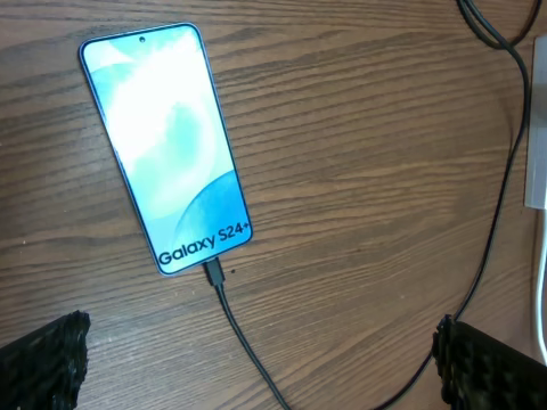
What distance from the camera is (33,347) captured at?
7.6 cm

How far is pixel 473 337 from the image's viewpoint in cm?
8.4

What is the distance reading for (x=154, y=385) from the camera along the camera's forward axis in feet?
0.906

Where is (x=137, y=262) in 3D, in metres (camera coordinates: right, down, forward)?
(-0.094, 0.040, 0.254)

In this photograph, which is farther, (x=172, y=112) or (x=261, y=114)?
(x=261, y=114)

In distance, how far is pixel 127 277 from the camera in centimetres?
25.3

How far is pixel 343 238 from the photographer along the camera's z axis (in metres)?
0.339

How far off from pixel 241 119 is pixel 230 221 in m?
0.076

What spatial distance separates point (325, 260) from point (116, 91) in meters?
0.216

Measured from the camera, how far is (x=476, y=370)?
0.082m

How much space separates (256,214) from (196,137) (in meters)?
0.079

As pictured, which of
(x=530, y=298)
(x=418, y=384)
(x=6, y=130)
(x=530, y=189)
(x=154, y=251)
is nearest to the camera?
(x=6, y=130)

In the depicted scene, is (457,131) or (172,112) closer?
(172,112)

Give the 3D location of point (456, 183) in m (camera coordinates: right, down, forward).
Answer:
(0.197, -0.023, 0.403)

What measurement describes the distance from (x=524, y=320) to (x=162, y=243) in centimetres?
53.2

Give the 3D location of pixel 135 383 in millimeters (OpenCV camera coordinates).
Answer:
(-102, 131, 269)

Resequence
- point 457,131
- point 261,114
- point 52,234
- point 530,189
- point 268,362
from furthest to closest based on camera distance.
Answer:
point 530,189
point 457,131
point 268,362
point 261,114
point 52,234

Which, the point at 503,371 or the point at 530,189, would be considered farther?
the point at 530,189

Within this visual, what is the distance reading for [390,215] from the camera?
1.190ft

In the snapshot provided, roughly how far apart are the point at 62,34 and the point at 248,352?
0.868 ft

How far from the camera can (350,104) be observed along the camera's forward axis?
31.7cm

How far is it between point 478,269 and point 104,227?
420 mm

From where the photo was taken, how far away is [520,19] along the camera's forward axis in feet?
1.323
